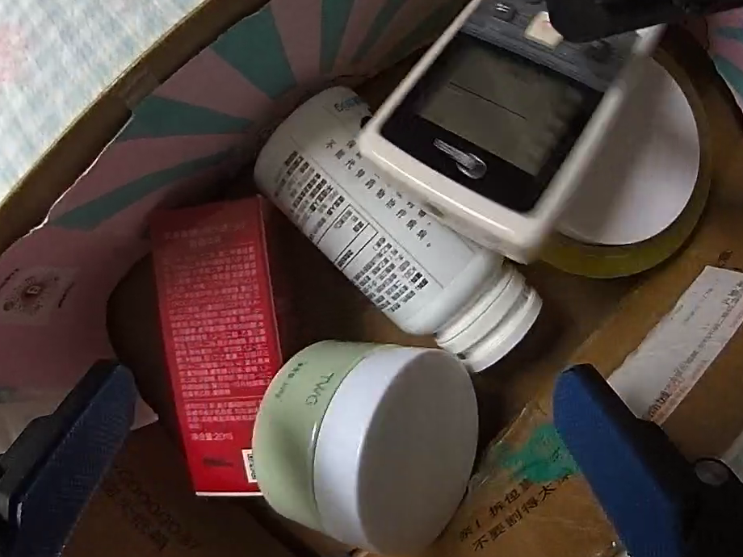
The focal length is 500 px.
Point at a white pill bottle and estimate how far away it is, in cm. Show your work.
Location: (371, 232)
Opposite edges: (285, 119), (513, 349)
Size in pixels = √((513 - 285)² + (349 - 119)²) = 324 px
True size ≈ 10.7 cm
Depth = focal length × true size / size in pixels = 500 × 10.7 / 324 = 16.5 cm
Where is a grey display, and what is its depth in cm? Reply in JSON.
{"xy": [501, 119], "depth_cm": 12.9}
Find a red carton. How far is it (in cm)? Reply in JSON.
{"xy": [218, 345], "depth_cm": 15.8}
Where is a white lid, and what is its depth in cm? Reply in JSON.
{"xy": [371, 450], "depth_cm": 12.4}
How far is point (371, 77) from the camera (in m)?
0.19
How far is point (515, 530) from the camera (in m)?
0.12
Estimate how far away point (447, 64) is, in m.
0.14
